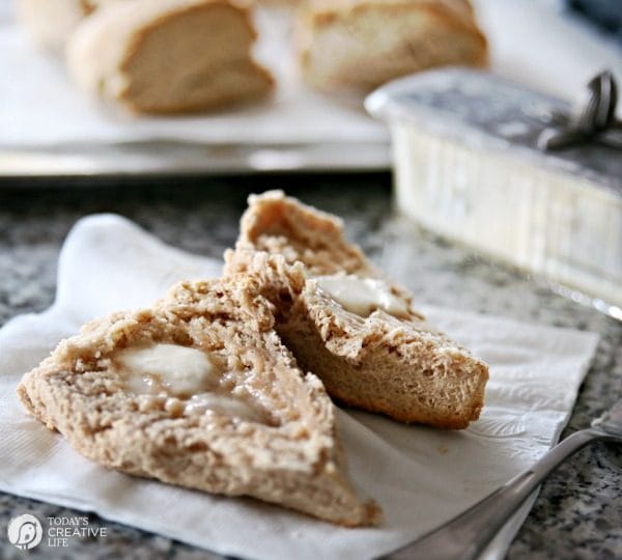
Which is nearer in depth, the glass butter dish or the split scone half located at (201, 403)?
The split scone half.
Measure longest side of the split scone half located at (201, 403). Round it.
9 centimetres.
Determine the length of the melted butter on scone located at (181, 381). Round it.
4 centimetres.
